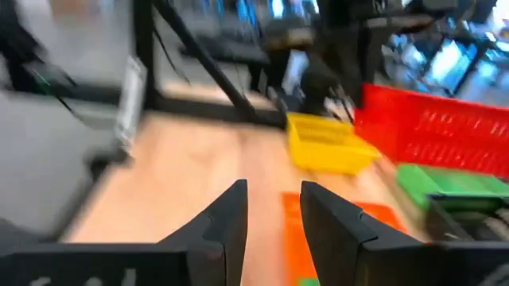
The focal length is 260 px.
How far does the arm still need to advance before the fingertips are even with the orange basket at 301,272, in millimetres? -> Only counting the approach direction, the orange basket at 301,272 is forward of the fingertip plane by 131 millimetres.
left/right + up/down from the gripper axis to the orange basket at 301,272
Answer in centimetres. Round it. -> Aligning the claw with the orange basket at 301,272 in the end effector's frame takes 5 centimetres right and 19 centimetres down.
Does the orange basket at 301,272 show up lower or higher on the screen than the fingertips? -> The orange basket at 301,272 is lower in the frame.
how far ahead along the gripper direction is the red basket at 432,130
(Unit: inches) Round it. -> The along-axis distance from the fingertips to the red basket at 432,130 works out to 3 inches.
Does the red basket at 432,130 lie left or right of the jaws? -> Relative to my fingers, the red basket at 432,130 is on my right.
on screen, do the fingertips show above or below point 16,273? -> The fingertips appear above point 16,273 in the image.
